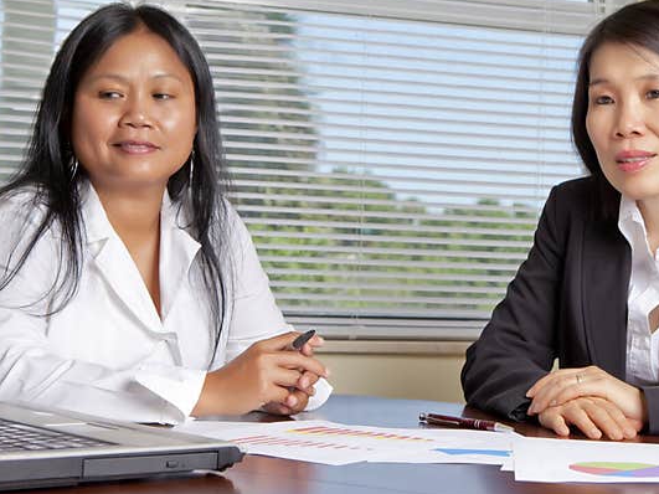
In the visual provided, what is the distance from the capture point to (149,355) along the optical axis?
189 centimetres

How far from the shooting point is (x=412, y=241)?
3131mm

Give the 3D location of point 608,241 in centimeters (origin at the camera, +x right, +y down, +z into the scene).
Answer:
(47, -1, 200)

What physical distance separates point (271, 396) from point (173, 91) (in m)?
0.72

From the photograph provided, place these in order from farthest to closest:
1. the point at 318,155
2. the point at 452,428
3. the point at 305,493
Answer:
the point at 318,155 → the point at 452,428 → the point at 305,493

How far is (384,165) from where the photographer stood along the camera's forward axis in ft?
10.3

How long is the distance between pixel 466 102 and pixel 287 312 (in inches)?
29.2

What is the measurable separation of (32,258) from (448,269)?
1.53 meters

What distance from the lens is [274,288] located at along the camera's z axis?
3043 mm

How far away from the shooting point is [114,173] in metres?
2.02

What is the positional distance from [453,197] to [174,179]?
45.1 inches

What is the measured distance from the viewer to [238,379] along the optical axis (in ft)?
5.07

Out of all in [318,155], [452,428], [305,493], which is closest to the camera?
[305,493]

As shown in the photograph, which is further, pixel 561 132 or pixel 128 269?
pixel 561 132

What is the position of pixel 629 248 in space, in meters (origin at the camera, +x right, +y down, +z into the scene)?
(0.50, 0.00, 1.98)

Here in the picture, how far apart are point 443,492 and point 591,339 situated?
105 cm

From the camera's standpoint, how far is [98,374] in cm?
158

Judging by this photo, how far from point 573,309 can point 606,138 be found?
289mm

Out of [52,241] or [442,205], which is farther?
[442,205]

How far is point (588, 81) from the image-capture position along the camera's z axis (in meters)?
2.11

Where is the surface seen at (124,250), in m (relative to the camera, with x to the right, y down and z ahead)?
(-0.33, 0.00, 1.94)

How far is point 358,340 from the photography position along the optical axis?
3.05 metres

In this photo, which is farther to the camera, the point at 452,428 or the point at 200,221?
the point at 200,221
